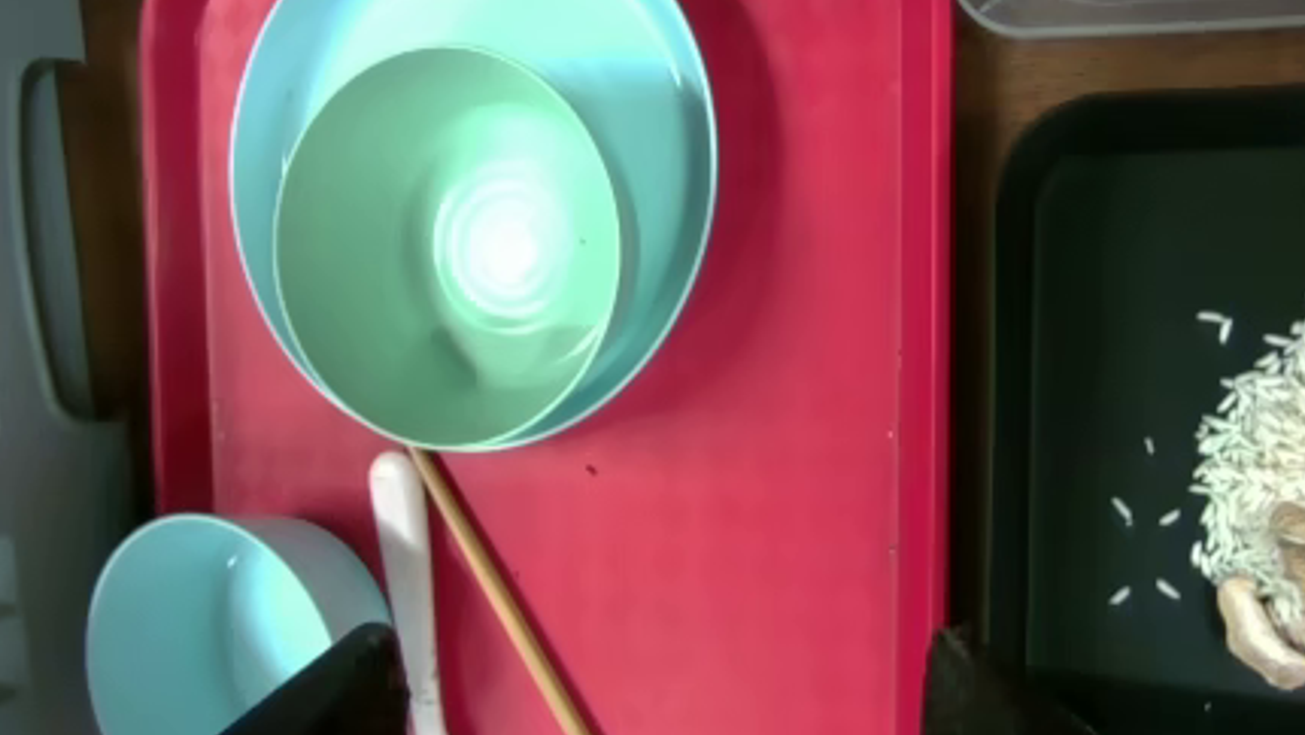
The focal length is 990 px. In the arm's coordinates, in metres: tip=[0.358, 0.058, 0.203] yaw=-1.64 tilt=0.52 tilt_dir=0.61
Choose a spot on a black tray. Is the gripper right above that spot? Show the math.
Black tray: pixel (1097, 378)
Going straight down, the gripper lands at: (902, 406)
Error right in the picture: about 0.053 m
Error up in the picture: about 0.011 m
Picture right, in the arm's axes = (cos(yaw), sin(yaw)) = (cos(-1.64), sin(-1.64)) = (-0.069, -0.998)
Picture up, in the arm's axes = (-sin(yaw), cos(yaw)) = (0.998, -0.069)
Move = error right * picture right + error up * picture up = 0.053 * (-0.069, -0.998) + 0.011 * (0.998, -0.069) = (0.007, -0.054) m
Target = tip + move = (0.358, 0.058) + (0.007, -0.054) = (0.365, 0.004) m
Distance to move = sqrt(0.007^2 + (-0.054)^2) = 0.054 m
Lined up (within 0.02 m)? 0.054 >= 0.02, so no
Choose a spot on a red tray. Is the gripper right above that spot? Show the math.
Red tray: pixel (823, 378)
Going straight down, the gripper lands at: (902, 406)
Error right in the picture: about -0.024 m
Error up in the picture: about 0.007 m
Picture right, in the arm's axes = (cos(yaw), sin(yaw)) = (cos(-1.64), sin(-1.64)) = (-0.069, -0.998)
Picture up, in the arm's axes = (-sin(yaw), cos(yaw)) = (0.998, -0.069)
Move = error right * picture right + error up * picture up = -0.024 * (-0.069, -0.998) + 0.007 * (0.998, -0.069) = (0.009, 0.023) m
Target = tip + move = (0.358, 0.058) + (0.009, 0.023) = (0.367, 0.081) m
Distance to move = sqrt(0.009^2 + 0.023^2) = 0.025 m
Lined up (within 0.02 m)? 0.025 >= 0.02, so no
